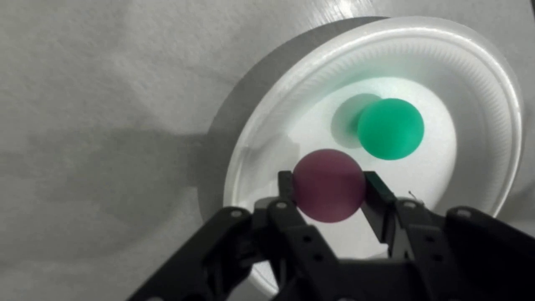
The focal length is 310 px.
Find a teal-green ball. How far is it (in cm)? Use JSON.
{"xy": [391, 129], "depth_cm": 18.0}
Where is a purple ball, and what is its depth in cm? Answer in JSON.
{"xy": [327, 196], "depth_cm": 14.7}
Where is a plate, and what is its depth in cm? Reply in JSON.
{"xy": [489, 137], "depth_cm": 22.3}
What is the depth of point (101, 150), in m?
0.181
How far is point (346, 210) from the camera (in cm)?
15.1
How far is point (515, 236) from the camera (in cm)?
10.5
